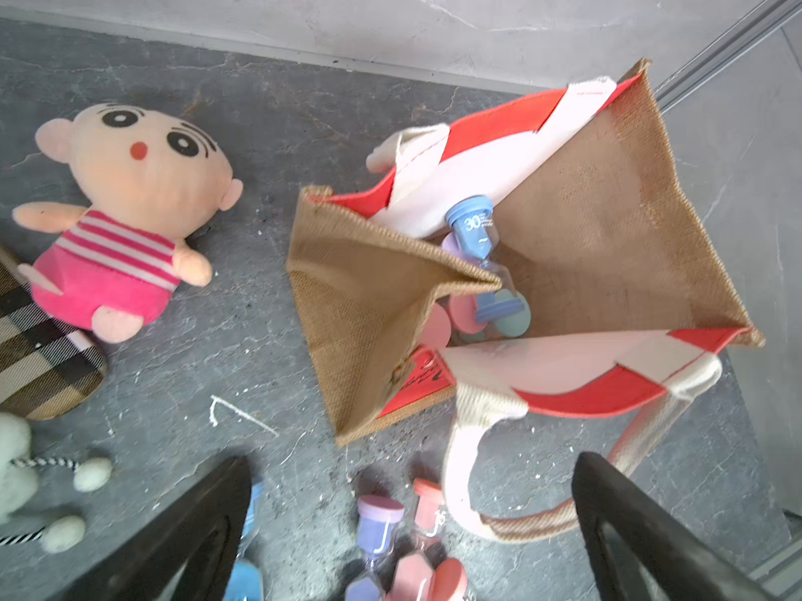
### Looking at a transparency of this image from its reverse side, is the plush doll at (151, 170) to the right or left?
right

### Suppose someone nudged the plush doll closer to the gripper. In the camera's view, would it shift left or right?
right

